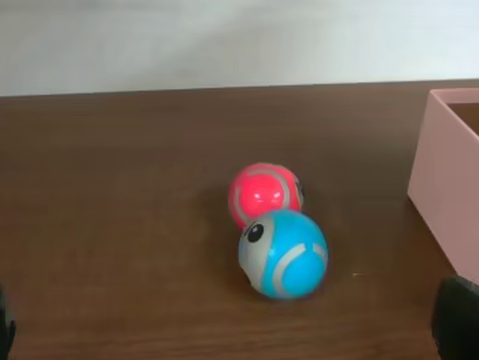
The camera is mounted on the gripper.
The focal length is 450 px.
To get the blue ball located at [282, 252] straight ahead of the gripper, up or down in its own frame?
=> down
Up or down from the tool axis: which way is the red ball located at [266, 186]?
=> down
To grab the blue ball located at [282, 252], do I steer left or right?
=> right
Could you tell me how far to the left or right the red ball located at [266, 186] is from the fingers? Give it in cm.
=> 3.0 centimeters to the right
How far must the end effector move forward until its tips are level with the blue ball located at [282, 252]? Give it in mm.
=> 147 millimeters
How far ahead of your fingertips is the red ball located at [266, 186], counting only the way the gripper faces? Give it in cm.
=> 21.3 centimeters
